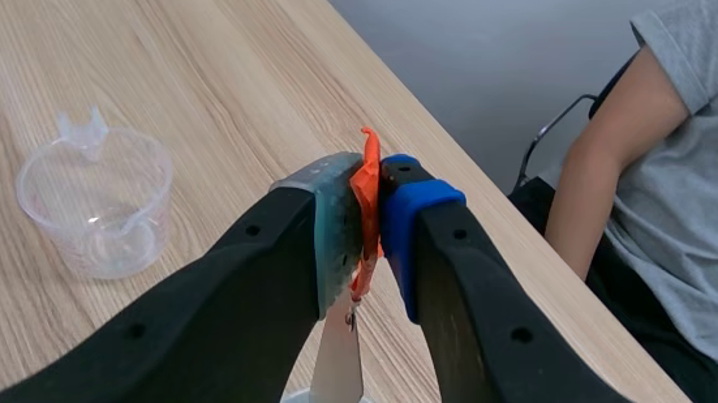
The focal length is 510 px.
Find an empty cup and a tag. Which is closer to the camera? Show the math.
Empty cup: at (95, 200), depth ≈ 41.8 cm
Tag: at (366, 208), depth ≈ 12.1 cm
Compare the depths: 12.1 < 41.8
Closer to the camera: tag
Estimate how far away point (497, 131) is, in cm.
112.3
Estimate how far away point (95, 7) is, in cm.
56.9
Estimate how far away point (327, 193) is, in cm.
10.6
